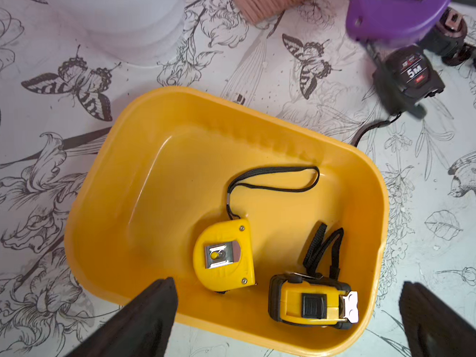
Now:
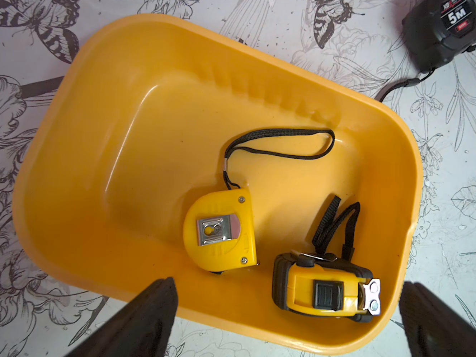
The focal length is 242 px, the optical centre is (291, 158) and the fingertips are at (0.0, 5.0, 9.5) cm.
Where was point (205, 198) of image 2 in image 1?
[211, 228]
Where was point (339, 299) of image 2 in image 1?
[323, 309]
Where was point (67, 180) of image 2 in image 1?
[103, 215]
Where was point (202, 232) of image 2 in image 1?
[209, 257]
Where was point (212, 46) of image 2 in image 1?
[217, 106]
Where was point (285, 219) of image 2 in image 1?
[280, 244]
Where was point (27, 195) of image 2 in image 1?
[76, 228]
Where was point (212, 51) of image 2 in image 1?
[216, 110]
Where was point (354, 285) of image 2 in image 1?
[335, 297]
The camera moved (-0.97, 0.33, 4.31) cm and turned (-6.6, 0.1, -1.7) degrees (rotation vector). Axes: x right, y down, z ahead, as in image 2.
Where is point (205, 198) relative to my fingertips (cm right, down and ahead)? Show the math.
Match in image 1: (211, 228)
Lens distortion: small
With the camera's turn undone = (211, 228) rotated by (6.6, -0.1, 1.7) degrees = (211, 196)
Disparity in x = 211 - 205 = 6 px, too small to triangulate
Depth by eye ≈ 18.8 cm
Right of the camera = (x - centre x) · depth / focal length = (205 - 291) · 18.8 / 242 = -6.7 cm
Down from the camera = (y - centre y) · depth / focal length = (198 - 158) · 18.8 / 242 = 3.1 cm
Offset = (right, down, depth) - fingertips = (-6.7, 3.1, 18.8) - (0.0, 5.0, 9.5) = (-6.7, -1.9, 9.3) cm
Is that point where the fingertips would close? no
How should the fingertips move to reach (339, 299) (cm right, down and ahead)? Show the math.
Match in image 1: (323, 309)
Lens distortion: small
With the camera's turn undone = (323, 309) rotated by (6.6, -0.1, 1.7) degrees = (317, 273)
Disparity in y = 273 - 299 = -26 px
Pixels from centre = 273 - 158 = 115 px
Depth = (focal length · move down - pixels from centre · move ahead) / disparity = (242 · 0.33 - 115 · 4.31) / (-26) = (79.86 - 495.65) / (-26) = -415.79 / (-26) = 16.0 cm
Right of the camera ≈ 3.2 cm
Down from the camera ≈ 8.8 cm
Offset = (right, down, depth) - fingertips = (3.2, 8.8, 16.0) - (0.0, 5.0, 9.5) = (3.2, 3.8, 6.5) cm
Is that point where the fingertips would close? no
